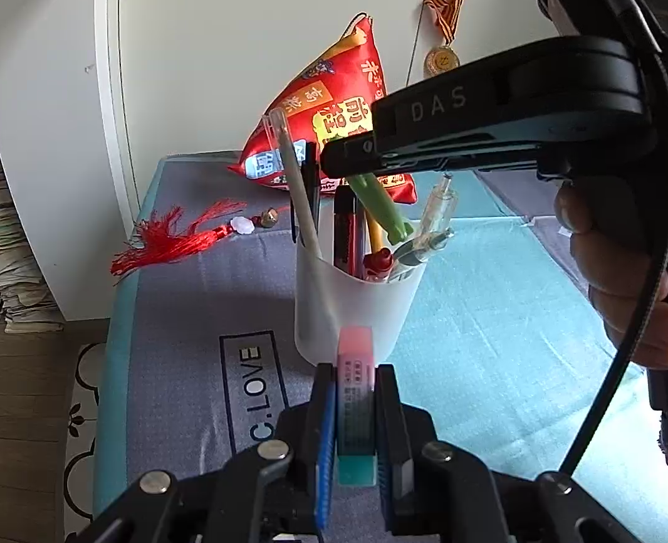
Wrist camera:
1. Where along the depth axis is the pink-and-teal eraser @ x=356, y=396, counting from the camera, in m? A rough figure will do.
0.11
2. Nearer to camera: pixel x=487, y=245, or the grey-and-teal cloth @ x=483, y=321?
grey-and-teal cloth @ x=483, y=321
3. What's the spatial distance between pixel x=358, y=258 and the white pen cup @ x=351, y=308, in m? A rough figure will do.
0.04
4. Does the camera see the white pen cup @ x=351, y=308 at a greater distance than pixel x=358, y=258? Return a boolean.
false
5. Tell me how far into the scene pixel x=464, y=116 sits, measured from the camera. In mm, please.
90
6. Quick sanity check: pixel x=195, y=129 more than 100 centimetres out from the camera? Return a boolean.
false
